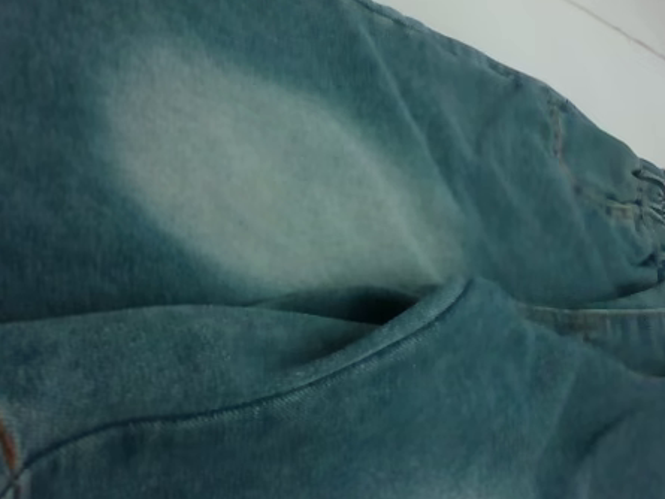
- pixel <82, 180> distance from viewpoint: 247 mm
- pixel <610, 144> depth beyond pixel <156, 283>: 272 mm
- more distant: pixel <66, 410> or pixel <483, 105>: pixel <483, 105>
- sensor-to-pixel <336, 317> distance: 285 mm
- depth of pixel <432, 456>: 298 mm
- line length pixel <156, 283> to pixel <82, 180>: 35 mm
